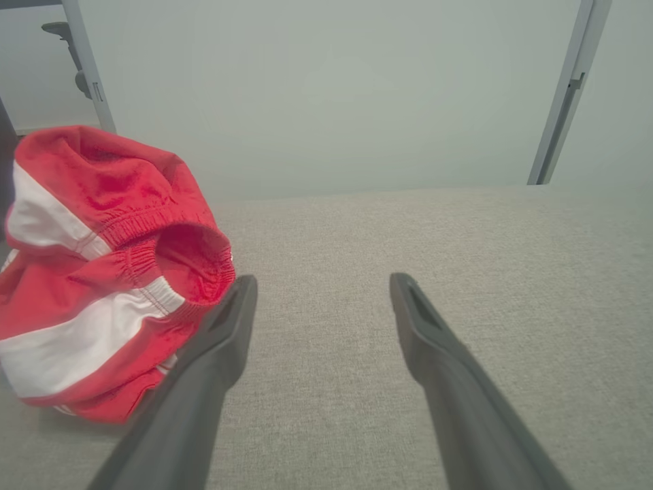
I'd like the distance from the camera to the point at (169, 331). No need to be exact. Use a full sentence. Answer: The point at (169, 331) sits 8in from the camera.
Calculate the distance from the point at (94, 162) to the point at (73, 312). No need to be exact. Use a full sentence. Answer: A straight line from the point at (94, 162) to the point at (73, 312) would be 4in long.
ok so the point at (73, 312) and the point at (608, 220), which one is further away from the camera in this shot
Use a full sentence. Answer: Of the pair the point at (73, 312) and the point at (608, 220), the one farther out is the point at (608, 220).
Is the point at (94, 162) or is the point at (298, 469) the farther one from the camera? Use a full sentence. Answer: Between the point at (298, 469) and the point at (94, 162), the one that lies farther from the camera is the point at (94, 162).
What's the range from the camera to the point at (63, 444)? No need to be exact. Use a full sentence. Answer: The distance between the lens and the point at (63, 444) is 7in.
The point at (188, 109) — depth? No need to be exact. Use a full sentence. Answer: Measured from the camera, the point at (188, 109) is 26in away.
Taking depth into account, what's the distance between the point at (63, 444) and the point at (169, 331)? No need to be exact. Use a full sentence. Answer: Measured point to point, the point at (63, 444) and the point at (169, 331) are 3in apart.
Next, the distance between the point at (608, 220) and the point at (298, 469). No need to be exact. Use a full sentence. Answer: Measured in 3D, the distance from the point at (608, 220) to the point at (298, 469) is 17in.
